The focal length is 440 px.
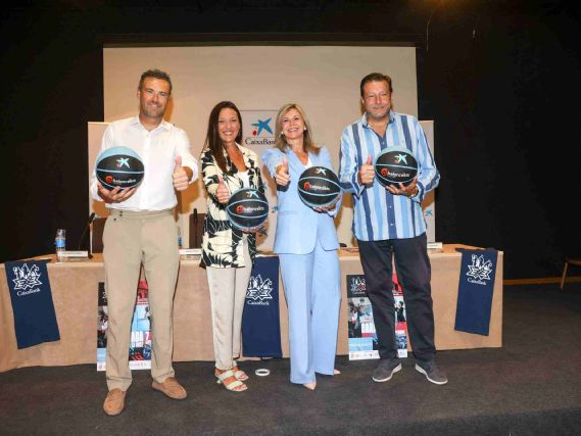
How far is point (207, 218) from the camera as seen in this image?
2.86 metres

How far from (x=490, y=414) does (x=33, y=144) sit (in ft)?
22.0

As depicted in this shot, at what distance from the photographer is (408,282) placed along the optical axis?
9.56 ft

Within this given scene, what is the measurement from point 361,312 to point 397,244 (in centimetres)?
79

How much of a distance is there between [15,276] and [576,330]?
4.91 meters

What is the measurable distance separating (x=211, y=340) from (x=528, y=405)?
2193 mm

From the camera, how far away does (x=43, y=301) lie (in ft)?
11.0

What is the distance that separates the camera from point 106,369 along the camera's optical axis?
8.74 ft

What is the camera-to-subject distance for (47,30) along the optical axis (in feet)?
21.4

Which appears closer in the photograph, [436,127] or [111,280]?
[111,280]

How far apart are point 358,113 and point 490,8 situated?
2756mm

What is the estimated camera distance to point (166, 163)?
9.00 feet

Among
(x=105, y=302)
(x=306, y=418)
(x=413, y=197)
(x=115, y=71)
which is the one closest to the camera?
(x=306, y=418)

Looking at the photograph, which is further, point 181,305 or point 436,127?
point 436,127

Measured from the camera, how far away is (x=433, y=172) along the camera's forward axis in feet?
9.60

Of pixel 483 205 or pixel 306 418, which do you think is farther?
pixel 483 205

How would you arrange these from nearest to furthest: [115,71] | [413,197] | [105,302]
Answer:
[413,197], [105,302], [115,71]

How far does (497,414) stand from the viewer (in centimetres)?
234

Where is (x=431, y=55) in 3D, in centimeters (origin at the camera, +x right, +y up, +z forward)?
(219, 253, 679)

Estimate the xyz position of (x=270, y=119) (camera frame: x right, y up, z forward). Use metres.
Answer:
(-0.30, 1.47, 6.59)

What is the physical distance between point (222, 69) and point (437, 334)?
4.91 metres

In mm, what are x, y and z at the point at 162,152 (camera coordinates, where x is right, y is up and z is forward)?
(-786, 403, 2733)

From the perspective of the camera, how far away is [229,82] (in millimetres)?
6595
